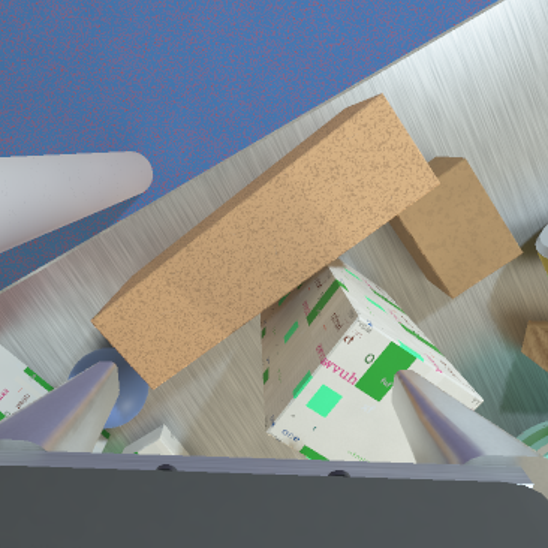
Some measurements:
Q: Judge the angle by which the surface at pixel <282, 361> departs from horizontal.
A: 90°
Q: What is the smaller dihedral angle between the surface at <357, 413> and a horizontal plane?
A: 0°
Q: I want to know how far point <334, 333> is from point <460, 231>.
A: 14.1 cm
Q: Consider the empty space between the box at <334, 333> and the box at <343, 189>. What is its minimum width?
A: 0.5 cm
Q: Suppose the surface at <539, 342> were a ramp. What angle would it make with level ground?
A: 90°
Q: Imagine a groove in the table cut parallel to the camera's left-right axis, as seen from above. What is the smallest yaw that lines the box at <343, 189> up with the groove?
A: 37°
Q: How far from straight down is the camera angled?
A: 15°
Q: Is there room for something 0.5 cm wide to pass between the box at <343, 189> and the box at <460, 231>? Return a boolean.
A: true
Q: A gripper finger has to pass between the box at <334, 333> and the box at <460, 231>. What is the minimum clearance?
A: 2.9 cm
